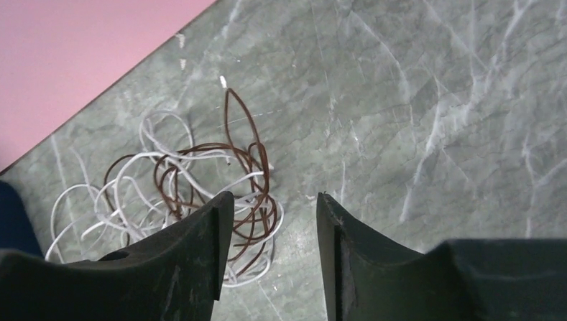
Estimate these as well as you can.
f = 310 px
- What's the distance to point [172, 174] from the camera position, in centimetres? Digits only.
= 24
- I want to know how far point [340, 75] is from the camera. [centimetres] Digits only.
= 20
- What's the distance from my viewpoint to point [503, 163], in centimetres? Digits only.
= 19
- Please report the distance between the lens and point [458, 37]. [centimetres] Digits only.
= 18
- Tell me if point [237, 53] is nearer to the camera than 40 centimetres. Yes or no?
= yes
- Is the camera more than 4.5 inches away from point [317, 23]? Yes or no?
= yes
